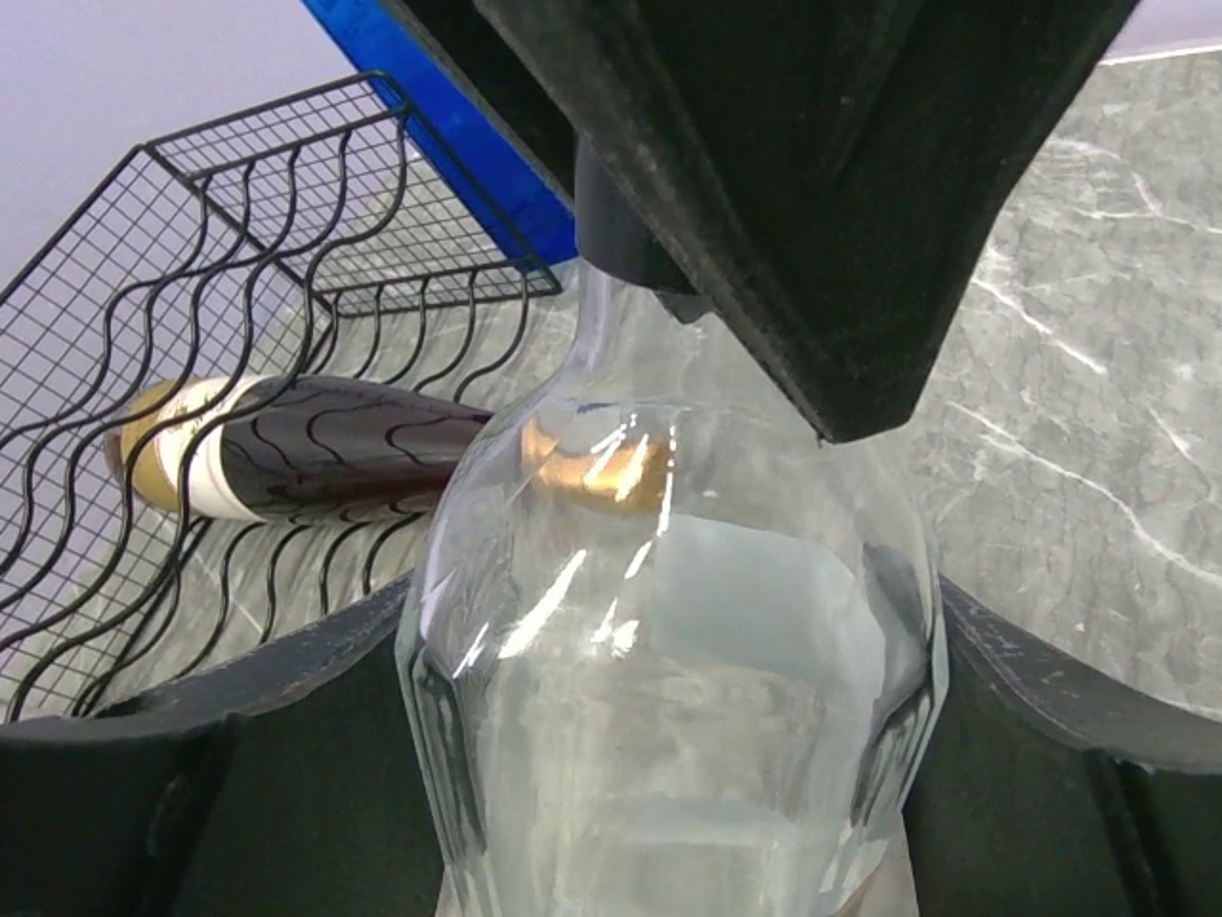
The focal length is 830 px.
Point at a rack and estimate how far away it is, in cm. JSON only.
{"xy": [193, 239], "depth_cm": 56.2}
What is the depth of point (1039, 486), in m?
0.291
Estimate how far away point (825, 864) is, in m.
0.104
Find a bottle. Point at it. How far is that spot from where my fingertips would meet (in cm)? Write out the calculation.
Where the fingertips would meet: at (689, 560), depth ≈ 14.9 cm
Bottle: at (335, 447), depth ≈ 37.7 cm
Ahead = object depth - fingertip depth = 37.7 - 14.9 = 22.8 cm
Right of the fingertips ≈ -17.2 cm
Down from the fingertips ≈ -2.5 cm
Distance = sqrt(ahead^2 + right^2 + down^2) = sqrt(22.8^2 + (-17.2)^2 + (-2.5)^2) = 28.7 cm
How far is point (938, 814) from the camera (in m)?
0.101
